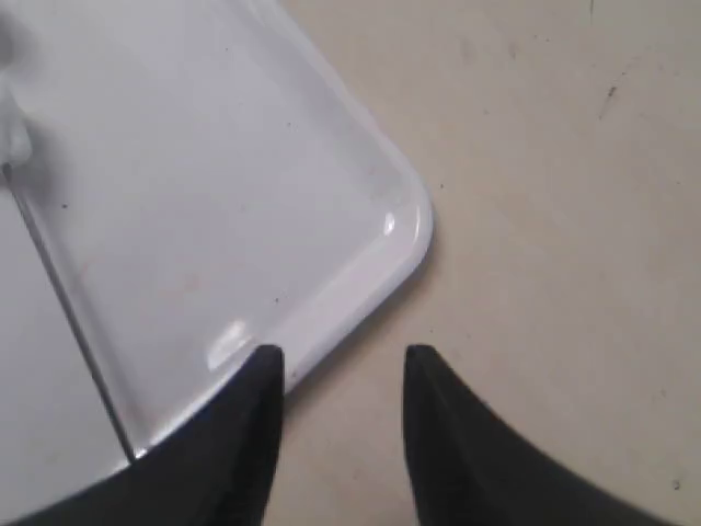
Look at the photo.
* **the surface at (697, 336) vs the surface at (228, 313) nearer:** The surface at (228, 313)
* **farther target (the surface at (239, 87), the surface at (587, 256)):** The surface at (587, 256)
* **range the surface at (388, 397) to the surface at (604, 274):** 0.118 meters
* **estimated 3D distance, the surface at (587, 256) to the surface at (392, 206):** 0.096 meters
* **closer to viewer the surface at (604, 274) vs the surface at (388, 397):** The surface at (388, 397)
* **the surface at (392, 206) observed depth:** 0.213 meters
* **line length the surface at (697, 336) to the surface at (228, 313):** 0.213 meters
